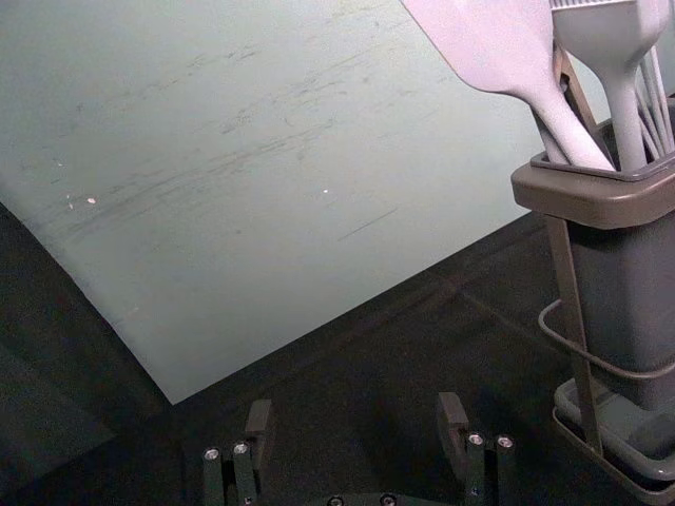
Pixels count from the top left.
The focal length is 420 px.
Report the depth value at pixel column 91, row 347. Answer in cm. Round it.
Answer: I'd estimate 59 centimetres.
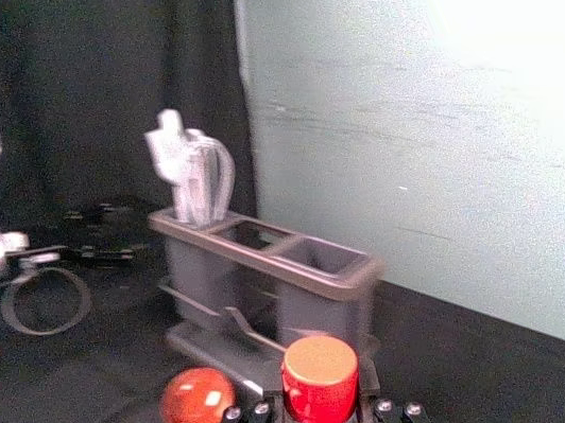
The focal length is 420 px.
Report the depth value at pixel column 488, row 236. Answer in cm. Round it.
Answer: I'd estimate 80 centimetres.
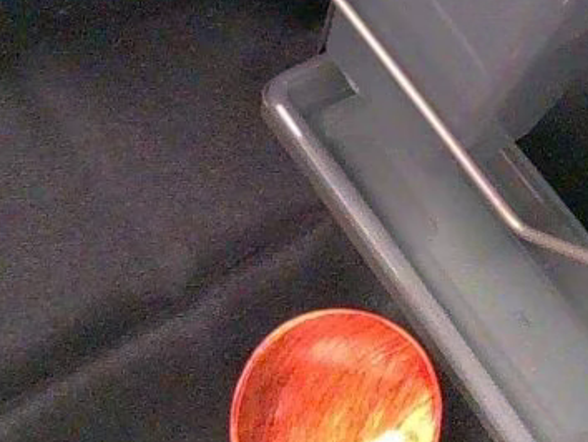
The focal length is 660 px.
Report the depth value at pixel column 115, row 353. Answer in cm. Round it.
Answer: I'd estimate 21 centimetres.
